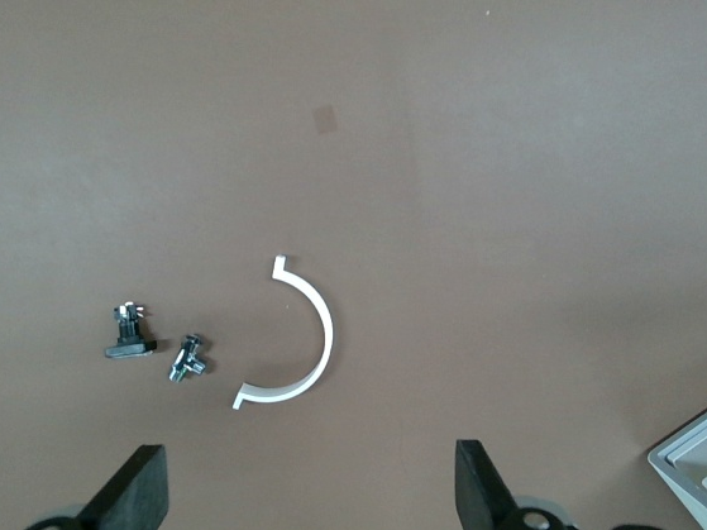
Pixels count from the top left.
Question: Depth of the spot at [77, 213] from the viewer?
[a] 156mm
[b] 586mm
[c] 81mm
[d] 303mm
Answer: b

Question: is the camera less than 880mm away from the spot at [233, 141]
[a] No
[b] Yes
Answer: b

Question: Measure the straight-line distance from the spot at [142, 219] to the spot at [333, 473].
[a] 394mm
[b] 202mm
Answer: a

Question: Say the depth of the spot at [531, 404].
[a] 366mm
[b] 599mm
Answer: b

